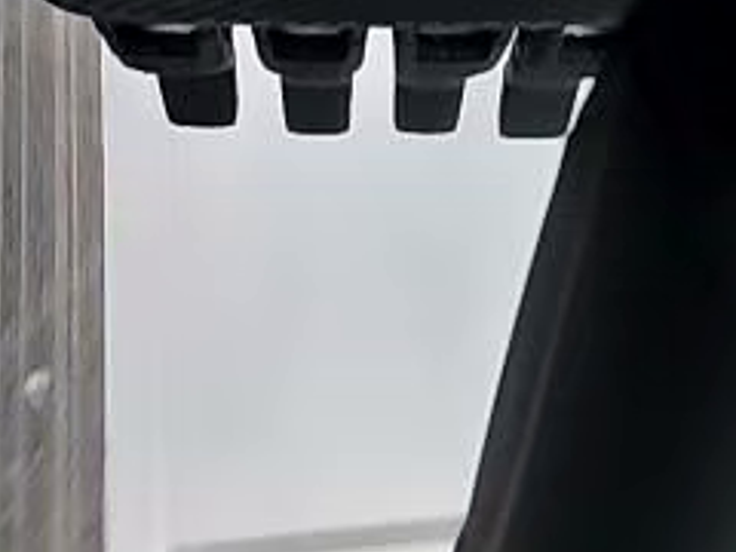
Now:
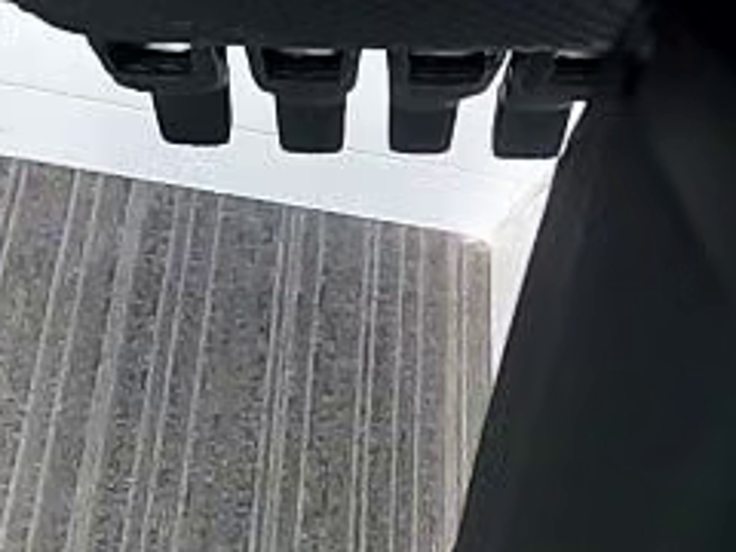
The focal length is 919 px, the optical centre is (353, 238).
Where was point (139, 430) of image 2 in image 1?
out of view
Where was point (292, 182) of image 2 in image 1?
out of view
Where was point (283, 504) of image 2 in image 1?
out of view
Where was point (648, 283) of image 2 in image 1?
on the gripper
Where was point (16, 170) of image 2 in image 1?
out of view
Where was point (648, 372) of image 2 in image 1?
on the gripper
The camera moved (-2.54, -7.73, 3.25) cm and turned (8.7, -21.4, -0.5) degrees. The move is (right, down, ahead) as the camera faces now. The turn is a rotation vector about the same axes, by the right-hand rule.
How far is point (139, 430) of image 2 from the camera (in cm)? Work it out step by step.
Match in image 1: out of view, so can't triangulate
Depth by eye ≈ 61.8 cm
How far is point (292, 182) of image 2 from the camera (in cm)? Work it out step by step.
Match in image 1: out of view, so can't triangulate
Depth by eye ≈ 68.1 cm
